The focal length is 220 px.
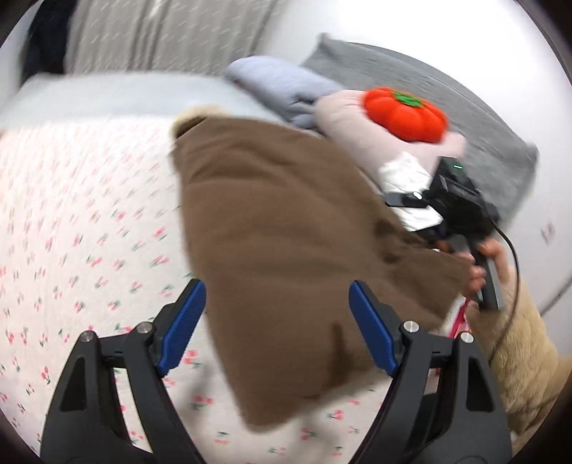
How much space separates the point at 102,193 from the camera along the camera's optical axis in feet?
0.737

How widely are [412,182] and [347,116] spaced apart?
372 mm

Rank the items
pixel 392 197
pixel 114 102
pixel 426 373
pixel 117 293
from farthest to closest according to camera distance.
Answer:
pixel 114 102 → pixel 392 197 → pixel 117 293 → pixel 426 373

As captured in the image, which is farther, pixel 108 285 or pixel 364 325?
pixel 108 285

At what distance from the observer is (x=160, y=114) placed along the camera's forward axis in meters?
0.488

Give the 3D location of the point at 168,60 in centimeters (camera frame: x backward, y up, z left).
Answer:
(-149.2, 164.1, 107.9)

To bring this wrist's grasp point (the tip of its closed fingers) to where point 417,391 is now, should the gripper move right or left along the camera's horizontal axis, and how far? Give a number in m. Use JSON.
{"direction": "right", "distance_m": 0.040}

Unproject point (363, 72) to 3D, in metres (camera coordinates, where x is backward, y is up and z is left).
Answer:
(-1.078, 0.999, -0.543)

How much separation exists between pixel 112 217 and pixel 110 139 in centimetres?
23.7

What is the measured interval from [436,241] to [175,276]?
0.310m

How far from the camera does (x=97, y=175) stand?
0.241m

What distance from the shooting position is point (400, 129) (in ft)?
1.969

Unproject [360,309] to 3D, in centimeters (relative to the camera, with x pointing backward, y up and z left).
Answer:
(-9.7, -3.9, -4.0)

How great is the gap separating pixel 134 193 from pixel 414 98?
0.929m

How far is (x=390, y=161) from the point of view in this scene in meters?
0.579

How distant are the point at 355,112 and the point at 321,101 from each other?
0.526ft

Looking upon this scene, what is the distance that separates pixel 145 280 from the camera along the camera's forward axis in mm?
180

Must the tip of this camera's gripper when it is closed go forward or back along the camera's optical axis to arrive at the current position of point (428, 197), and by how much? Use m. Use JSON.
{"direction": "forward", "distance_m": 0.091}

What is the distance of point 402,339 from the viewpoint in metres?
0.067

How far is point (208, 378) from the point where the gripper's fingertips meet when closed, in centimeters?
11.2

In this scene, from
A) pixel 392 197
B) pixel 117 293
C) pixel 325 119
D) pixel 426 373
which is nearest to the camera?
pixel 426 373

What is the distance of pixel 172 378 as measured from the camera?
0.136 metres

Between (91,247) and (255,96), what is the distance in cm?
105.2

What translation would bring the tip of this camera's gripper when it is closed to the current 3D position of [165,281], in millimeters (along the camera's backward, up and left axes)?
(-57, -16, 108)

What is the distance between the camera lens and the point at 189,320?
0.087 meters

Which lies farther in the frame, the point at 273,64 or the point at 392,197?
the point at 273,64
